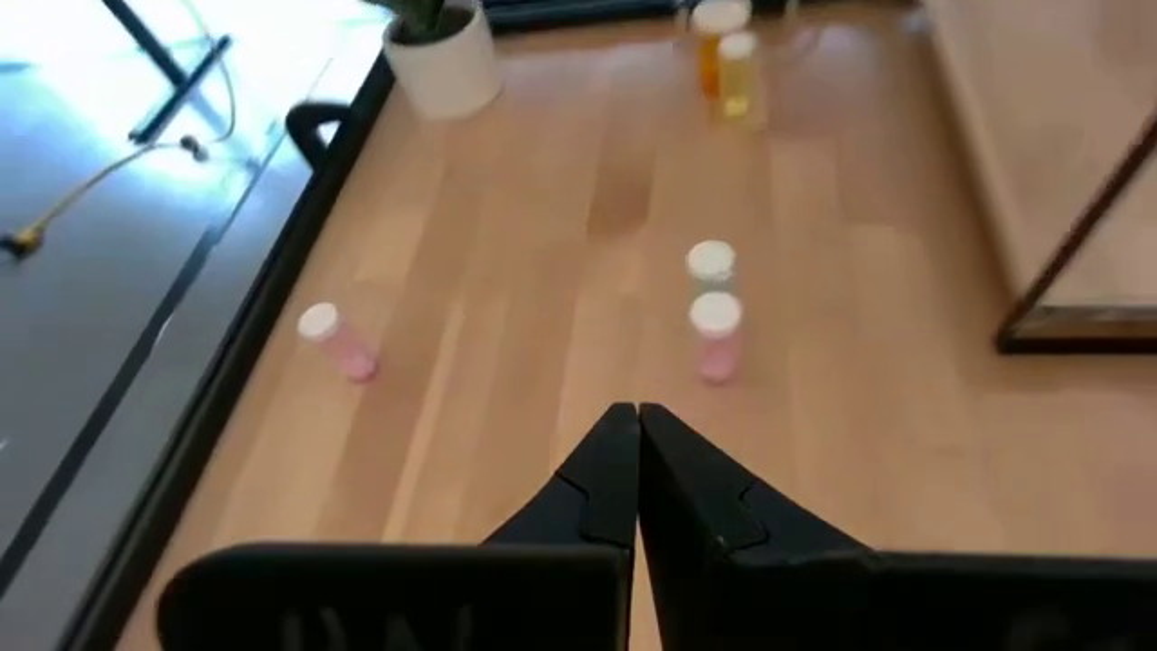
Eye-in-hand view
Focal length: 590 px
Is the white cap near column 716, row 310 narrower than 40 millimetres or not?
Answer: Yes
Please say whether the pink bottle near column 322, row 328 appears left or right of the white cap near column 716, row 310 in the photo.
Answer: left
Toward the potted plant: must the white cap near column 716, row 310 shift left or right in the frame?
Answer: left
The potted plant is fixed in place. Closer to the camera or farther from it: which way does the white cap near column 716, row 310 have to go to reach it?
Answer: farther
Picture-wise, does getting the potted plant to the pink bottle require moving it down or up?
Answer: down
Which way does the white cap near column 716, row 310 have to go in the picture to reach the potted plant? Up or down?
Answer: up
